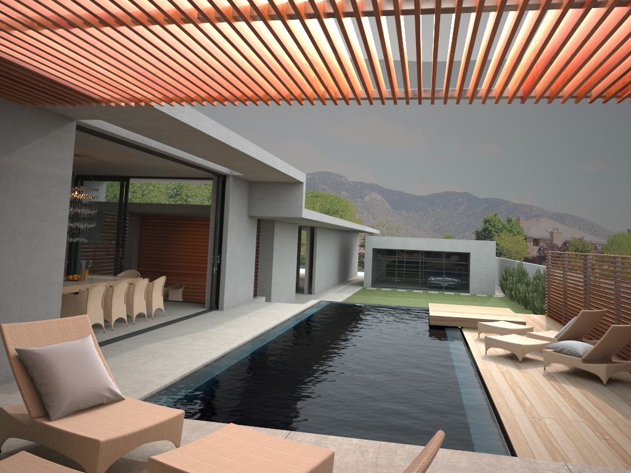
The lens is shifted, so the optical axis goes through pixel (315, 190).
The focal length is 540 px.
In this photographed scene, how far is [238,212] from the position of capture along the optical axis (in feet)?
45.6

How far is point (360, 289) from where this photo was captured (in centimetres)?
2817

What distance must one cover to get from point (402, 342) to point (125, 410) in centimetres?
688

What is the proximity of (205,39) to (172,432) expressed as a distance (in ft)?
8.73

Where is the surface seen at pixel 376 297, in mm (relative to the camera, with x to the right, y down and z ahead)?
(2724, 4727, 24190)

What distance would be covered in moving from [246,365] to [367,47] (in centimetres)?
544

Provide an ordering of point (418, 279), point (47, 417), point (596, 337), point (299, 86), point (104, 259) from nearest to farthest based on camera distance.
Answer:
1. point (47, 417)
2. point (299, 86)
3. point (596, 337)
4. point (104, 259)
5. point (418, 279)

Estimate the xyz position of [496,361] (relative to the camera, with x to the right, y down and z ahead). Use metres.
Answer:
(2.85, 2.69, 8.56)

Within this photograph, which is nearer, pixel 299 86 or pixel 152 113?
pixel 299 86

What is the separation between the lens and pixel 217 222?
1308 centimetres

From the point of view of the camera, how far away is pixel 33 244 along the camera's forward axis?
21.8 ft

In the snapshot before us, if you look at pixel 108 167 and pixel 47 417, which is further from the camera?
pixel 108 167

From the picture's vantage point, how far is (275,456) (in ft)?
10.1

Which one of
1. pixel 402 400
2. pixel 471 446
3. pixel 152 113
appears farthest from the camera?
pixel 152 113

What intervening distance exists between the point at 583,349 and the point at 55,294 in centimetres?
731

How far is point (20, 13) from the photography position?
129 inches

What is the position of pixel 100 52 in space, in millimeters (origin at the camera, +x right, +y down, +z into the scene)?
(-1599, -1034, 4055)

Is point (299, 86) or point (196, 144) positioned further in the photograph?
point (196, 144)

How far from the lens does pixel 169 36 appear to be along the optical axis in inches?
145

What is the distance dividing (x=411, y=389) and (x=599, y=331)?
217 inches

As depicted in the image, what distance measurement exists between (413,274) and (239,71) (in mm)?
25963

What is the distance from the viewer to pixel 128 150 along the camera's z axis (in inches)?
394

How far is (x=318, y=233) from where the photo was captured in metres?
24.4
